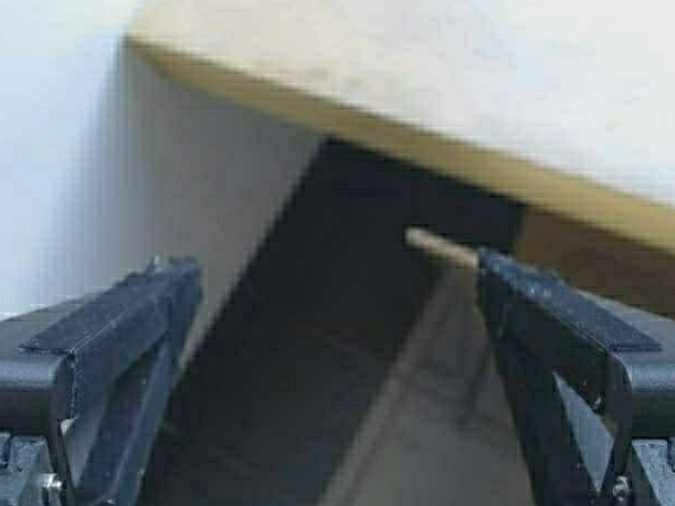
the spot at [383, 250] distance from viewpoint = 4.6 feet
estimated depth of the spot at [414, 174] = 4.8 feet
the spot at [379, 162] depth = 4.9 feet
